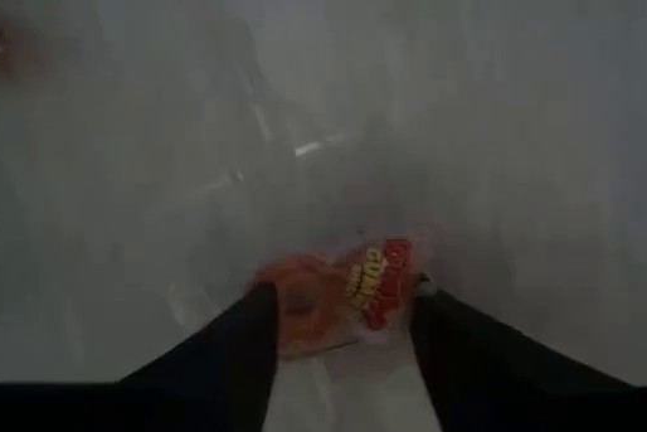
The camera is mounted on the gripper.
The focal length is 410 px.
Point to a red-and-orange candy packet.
x=343, y=296

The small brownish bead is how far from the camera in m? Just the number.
not in view

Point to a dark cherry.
not found

